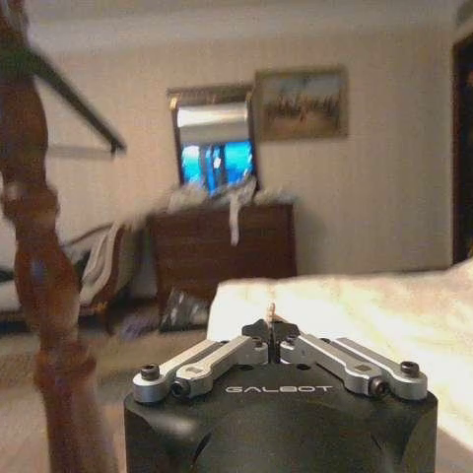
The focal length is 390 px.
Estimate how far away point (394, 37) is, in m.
3.454
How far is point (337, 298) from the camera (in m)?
1.449
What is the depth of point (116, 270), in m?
2.892
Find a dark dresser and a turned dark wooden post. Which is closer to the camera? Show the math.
Dark dresser: pixel (197, 256), depth ~ 316.2 cm
Turned dark wooden post: pixel (6, 102), depth ~ 48.2 cm
Depths: 48.2 < 316.2
Answer: turned dark wooden post
